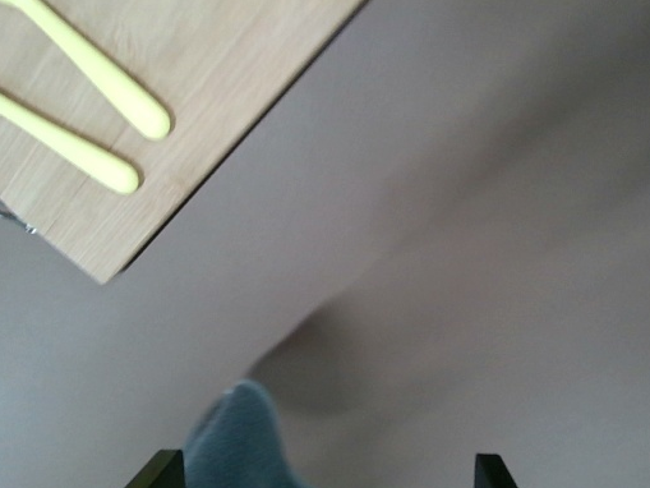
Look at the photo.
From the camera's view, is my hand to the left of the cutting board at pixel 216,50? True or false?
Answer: False.
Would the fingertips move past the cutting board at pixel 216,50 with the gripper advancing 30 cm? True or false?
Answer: True.
